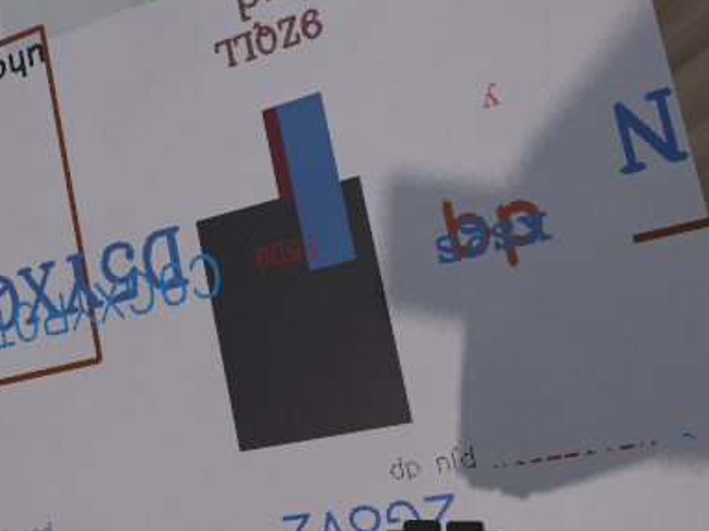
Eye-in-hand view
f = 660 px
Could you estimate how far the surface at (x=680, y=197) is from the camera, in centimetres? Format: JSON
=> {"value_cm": 11}
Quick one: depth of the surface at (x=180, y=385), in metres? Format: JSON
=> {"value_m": 0.15}
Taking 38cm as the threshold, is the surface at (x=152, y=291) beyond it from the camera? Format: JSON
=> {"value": false}
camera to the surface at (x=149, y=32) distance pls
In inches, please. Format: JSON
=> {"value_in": 6}
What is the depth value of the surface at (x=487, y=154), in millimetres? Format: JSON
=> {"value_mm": 127}
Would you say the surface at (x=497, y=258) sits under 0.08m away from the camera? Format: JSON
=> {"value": false}
